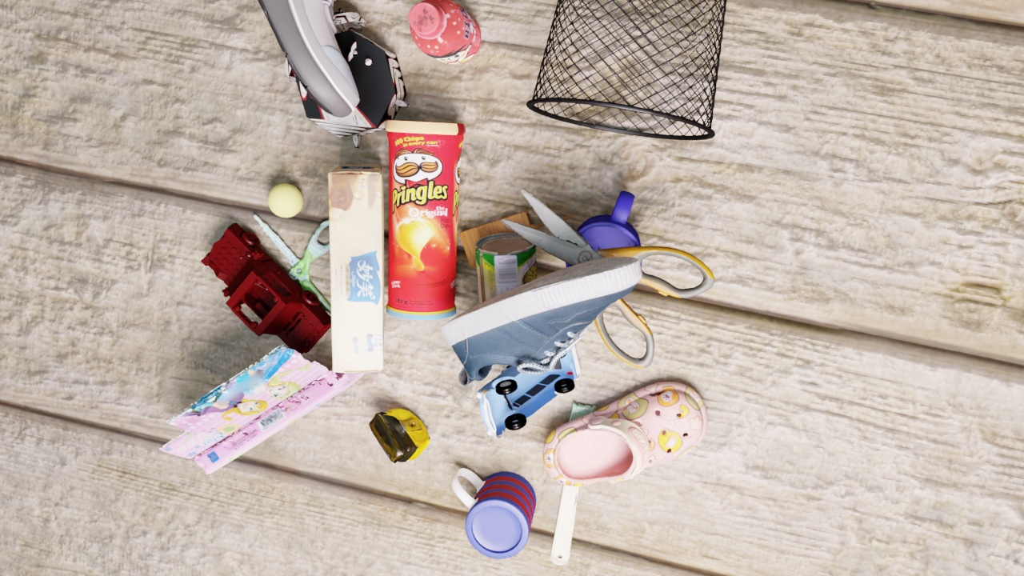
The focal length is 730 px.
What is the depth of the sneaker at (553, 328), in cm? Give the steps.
Opposite edges: (453, 351), (641, 270)
True span across the view ≈ 20.3 cm
Span in pixels = √((641 − 453)² + (351 − 270)²) = 205 px
Distance = focal length × true span ÷ span in pixels = 730 × 20.3 ÷ 205 = 72.3 cm
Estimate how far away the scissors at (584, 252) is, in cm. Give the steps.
Opposite edges: (502, 221), (653, 345)
True span across the view ≈ 19.9 cm
Span in pixels = √((653 − 502)² + (345 − 221)²) = 195 px
Distance = focal length × true span ÷ span in pixels = 730 × 19.9 ÷ 195 = 74.5 cm
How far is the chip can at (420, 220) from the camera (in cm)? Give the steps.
Opposite edges: (425, 121), (416, 319)
True span across the view ≈ 22.2 cm
Span in pixels = √((425 − 416)² + (319 − 121)²) = 198 px
Distance = focal length × true span ÷ span in pixels = 730 × 22.2 ÷ 198 = 81.8 cm
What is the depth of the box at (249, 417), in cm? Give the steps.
Opposite edges: (162, 450), (362, 374)
True span across the view ≈ 25.2 cm
Span in pixels = √((362 − 162)² + (450 − 374)²) = 214 px
Distance = focal length × true span ÷ span in pixels = 730 × 25.2 ÷ 214 = 86.0 cm
